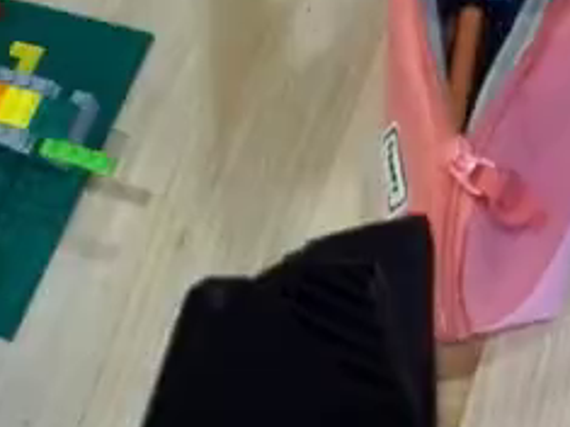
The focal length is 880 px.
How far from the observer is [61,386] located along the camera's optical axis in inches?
16.12

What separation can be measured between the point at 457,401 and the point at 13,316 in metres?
0.202

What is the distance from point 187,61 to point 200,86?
16mm

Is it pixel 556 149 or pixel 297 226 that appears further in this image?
pixel 297 226

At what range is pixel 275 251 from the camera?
0.408 metres

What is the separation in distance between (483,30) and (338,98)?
0.270 ft

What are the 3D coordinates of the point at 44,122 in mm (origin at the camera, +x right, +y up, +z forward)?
(-98, 38, 388)

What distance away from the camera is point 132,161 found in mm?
439

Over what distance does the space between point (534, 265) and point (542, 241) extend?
1.1 cm

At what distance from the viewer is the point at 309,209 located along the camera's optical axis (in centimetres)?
41.1

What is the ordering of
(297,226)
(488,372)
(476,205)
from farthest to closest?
(297,226) > (488,372) > (476,205)

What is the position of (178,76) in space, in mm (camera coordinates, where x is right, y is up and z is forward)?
(-51, 68, 448)

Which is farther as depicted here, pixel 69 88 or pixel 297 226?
pixel 69 88

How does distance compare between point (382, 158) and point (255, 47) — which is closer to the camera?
point (382, 158)

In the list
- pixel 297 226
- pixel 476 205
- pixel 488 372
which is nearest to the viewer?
pixel 476 205

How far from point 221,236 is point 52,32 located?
145 millimetres

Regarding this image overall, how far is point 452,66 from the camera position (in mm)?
372

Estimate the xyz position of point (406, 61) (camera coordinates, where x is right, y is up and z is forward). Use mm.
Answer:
(44, 55, 314)

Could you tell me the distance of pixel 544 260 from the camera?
34.1 centimetres

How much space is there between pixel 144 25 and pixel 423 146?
205mm

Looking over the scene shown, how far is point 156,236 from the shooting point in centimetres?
42.3

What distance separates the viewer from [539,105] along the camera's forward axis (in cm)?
31.6

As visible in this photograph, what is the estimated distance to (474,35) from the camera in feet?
1.227
